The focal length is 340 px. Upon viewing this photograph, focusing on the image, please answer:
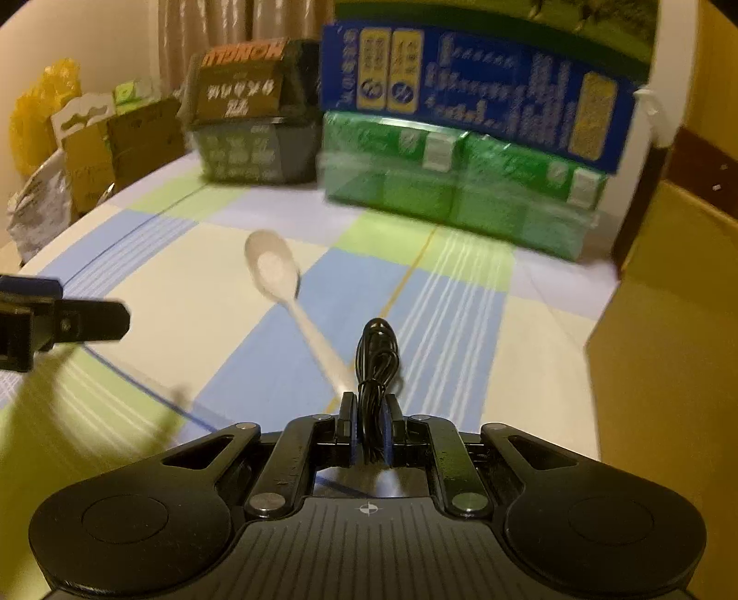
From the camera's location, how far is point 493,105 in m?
0.23

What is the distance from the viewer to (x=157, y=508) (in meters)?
0.05

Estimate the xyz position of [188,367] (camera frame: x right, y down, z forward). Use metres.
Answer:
(-0.104, 0.027, 0.183)

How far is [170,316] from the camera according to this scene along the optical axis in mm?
211

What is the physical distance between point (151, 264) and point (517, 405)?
0.29m

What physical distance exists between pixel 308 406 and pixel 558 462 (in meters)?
0.13

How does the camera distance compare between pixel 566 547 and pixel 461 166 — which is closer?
pixel 566 547

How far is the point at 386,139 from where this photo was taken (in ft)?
0.89

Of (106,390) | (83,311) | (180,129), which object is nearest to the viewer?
(83,311)

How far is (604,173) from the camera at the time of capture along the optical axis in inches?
8.77

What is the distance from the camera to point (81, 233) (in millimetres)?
293

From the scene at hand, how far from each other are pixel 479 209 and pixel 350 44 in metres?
0.19

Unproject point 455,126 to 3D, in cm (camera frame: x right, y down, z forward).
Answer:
(7.4, -16.2, 25.0)

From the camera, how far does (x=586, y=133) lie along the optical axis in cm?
20.9

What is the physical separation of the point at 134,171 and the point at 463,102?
1003mm

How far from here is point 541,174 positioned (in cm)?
24.3

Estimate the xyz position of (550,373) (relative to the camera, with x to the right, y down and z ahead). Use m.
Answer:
(0.114, 0.033, 0.193)

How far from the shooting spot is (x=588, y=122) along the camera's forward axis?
20.1cm

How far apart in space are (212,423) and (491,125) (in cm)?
29.0

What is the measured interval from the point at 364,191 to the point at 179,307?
7.69 inches

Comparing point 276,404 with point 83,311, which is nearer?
point 83,311

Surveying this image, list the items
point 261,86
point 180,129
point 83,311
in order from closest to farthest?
point 83,311
point 261,86
point 180,129

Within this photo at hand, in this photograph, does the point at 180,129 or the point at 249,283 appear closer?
the point at 249,283
